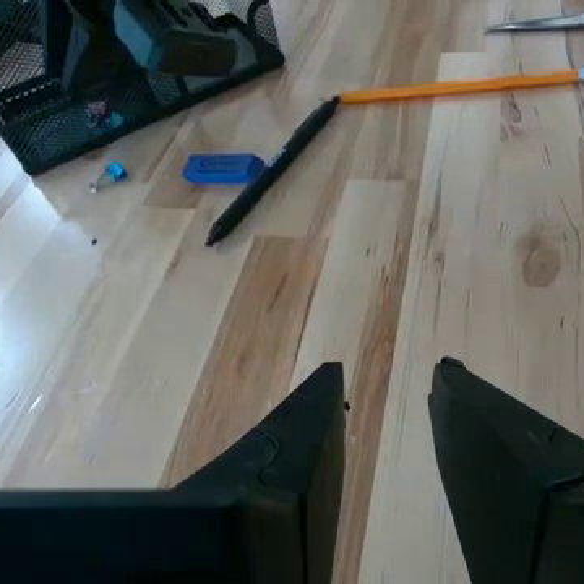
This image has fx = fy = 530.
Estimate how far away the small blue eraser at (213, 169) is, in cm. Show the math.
Physical span ≈ 5.0 cm
Edges: (184, 169), (263, 169)
Apparent span = 263 - 184 = 79 px
Depth = focal length * physical span / apparent span = 530 * 5.0 / 79 = 33.5 cm
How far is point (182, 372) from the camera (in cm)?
24.3
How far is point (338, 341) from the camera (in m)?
0.242
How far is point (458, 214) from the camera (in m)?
0.281
